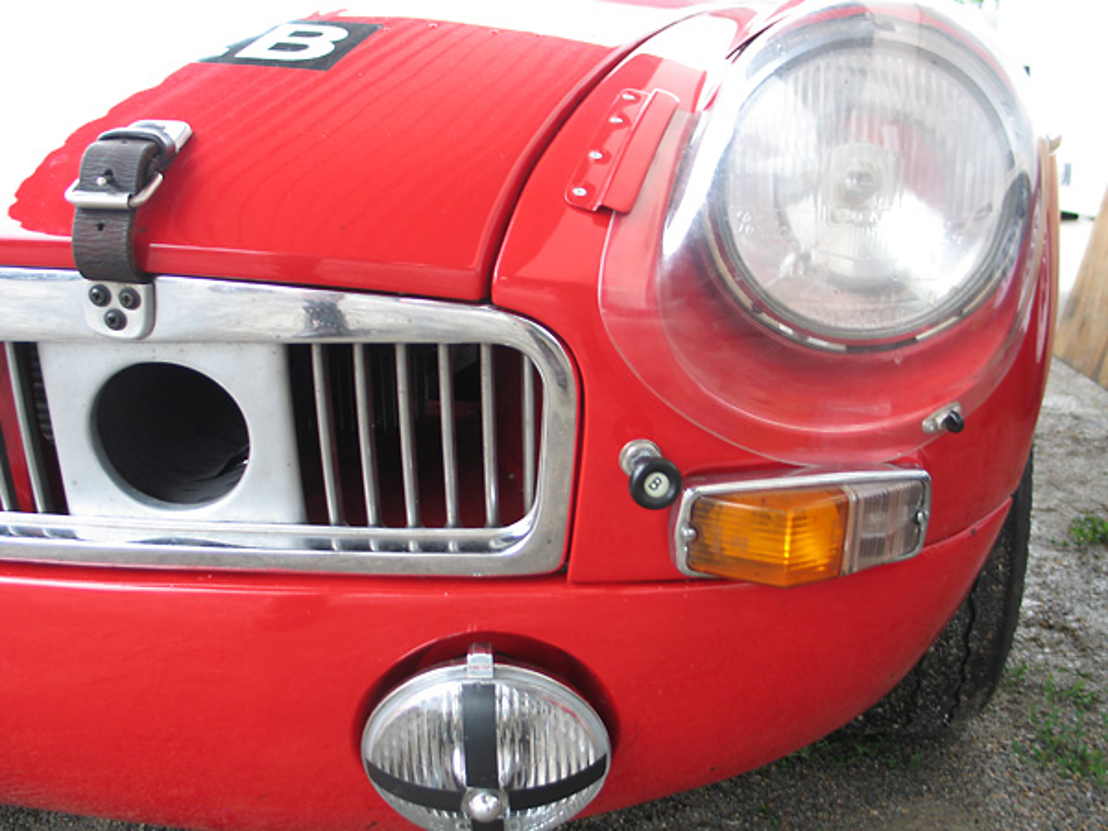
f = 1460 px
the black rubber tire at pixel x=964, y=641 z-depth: 117 centimeters
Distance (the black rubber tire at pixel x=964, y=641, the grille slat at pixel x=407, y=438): 54 centimeters
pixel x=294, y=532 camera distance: 88 centimeters
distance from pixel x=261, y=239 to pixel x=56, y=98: 20 centimeters
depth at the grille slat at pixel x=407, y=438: 87 centimeters
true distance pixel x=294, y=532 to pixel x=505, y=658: 15 centimeters
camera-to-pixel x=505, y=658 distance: 89 centimeters
